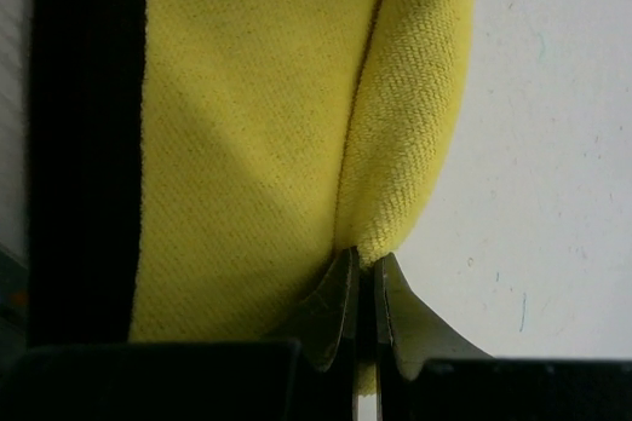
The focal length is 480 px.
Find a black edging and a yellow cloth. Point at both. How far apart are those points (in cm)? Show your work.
Black edging: at (86, 65), depth ≈ 10.0 cm
Yellow cloth: at (309, 28), depth ≈ 13.1 cm
Offset across the image ≈ 4.7 cm
Depth offset = 13.1 - 10.0 = 3.1 cm
Total distance = √(offset across the image² + depth offset²) = √(4.7² + 3.1²) = 5.6 cm
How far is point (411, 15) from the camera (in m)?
0.135
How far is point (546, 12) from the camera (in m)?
0.252
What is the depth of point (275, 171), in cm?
12.8
